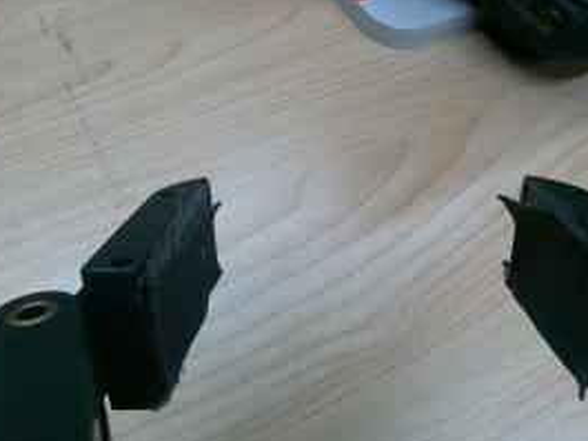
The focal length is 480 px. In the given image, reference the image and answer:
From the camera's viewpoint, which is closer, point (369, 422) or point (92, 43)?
point (369, 422)

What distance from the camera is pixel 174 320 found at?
0.084m

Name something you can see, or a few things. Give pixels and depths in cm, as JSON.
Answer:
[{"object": "bare wooden counter", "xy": [340, 158], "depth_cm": 20.7}]

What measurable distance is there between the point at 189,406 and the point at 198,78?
14.4 cm

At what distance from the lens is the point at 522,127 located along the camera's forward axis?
223mm

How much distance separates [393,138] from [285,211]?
63 mm

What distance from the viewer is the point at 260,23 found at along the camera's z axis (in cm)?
24.9

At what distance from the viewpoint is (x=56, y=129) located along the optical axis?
0.208 meters

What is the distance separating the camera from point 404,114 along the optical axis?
8.77 inches

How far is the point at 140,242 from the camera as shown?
0.082m

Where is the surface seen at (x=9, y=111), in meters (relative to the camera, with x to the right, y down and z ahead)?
(-0.119, -0.046, 0.212)

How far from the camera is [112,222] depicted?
18.7 centimetres

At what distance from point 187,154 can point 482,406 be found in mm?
149

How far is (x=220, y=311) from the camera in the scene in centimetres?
17.1

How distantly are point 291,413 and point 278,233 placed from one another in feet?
0.216

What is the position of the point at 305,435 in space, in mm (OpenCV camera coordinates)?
(4, 68, 152)

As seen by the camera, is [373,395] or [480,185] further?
[480,185]

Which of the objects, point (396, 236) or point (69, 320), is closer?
point (69, 320)
